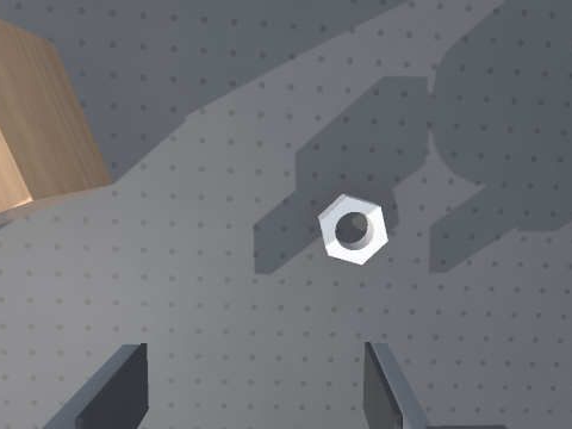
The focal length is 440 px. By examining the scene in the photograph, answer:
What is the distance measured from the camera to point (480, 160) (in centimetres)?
19.0

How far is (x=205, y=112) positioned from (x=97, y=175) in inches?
1.97

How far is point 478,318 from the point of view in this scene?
20.1 centimetres

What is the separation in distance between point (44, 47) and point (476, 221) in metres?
0.192

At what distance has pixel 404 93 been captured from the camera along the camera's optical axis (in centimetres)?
18.6

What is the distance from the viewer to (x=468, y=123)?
18.7 cm

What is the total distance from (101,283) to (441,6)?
0.618 ft

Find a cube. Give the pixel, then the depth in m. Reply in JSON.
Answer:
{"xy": [1, 125], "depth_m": 0.130}

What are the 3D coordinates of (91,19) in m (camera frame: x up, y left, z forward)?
(0.079, 0.078, 0.182)

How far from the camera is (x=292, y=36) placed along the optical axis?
0.598 ft

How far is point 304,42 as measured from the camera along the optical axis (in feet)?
0.599

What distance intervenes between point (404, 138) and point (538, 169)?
0.063 meters

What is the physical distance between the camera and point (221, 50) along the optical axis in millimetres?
183

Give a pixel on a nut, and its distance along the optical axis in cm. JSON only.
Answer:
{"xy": [366, 242], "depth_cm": 18.5}

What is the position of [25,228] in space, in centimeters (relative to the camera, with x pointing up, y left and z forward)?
(-0.6, 11.1, 19.5)

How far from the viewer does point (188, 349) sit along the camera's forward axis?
0.665ft
